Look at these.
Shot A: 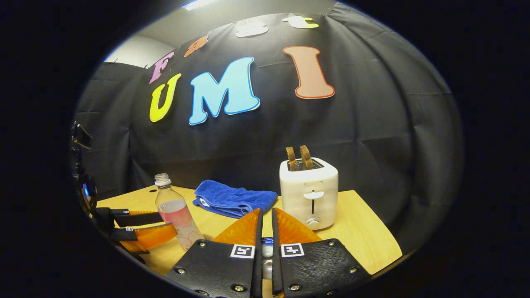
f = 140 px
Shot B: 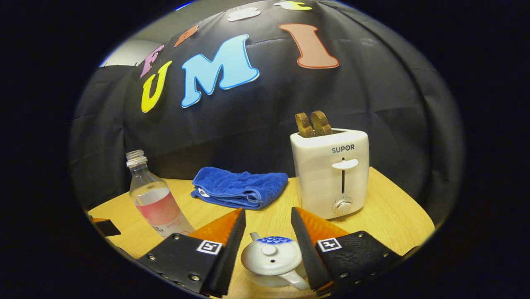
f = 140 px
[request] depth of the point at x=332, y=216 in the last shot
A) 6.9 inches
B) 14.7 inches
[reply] A
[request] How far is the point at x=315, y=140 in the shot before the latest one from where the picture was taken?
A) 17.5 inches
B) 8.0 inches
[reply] A
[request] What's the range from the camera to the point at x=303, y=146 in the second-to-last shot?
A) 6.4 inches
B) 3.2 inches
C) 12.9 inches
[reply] C
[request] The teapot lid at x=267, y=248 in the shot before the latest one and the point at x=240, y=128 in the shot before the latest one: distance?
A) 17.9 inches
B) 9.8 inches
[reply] A
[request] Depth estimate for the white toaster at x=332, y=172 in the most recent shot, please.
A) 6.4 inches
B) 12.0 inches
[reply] A
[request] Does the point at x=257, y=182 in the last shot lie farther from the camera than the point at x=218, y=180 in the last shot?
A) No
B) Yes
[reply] A
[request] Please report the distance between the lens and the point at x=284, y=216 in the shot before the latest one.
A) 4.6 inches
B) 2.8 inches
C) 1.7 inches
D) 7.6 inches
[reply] A
